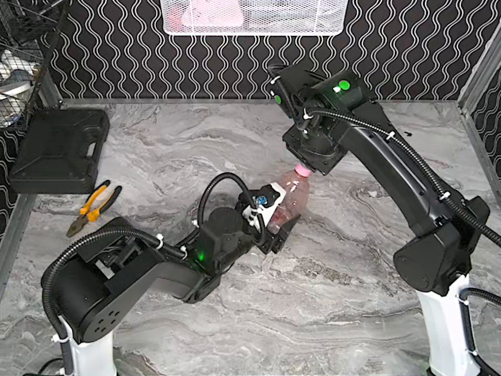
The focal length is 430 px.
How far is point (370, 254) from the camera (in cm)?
94.7
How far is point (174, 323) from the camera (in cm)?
85.7
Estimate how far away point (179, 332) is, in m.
0.85
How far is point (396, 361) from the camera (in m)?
0.81
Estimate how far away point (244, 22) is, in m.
0.92
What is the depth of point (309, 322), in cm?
85.7
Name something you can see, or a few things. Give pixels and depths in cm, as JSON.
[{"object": "pink triangular card", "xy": [216, 4], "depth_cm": 89.9}, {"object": "white items in mesh basket", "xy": [3, 102], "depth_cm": 75.1}, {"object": "black plastic tool case", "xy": [57, 149], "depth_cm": 105.8}]
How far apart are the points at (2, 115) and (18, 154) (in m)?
0.29
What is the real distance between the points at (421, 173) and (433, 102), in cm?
79.5
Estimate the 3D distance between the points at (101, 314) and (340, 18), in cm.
75.6
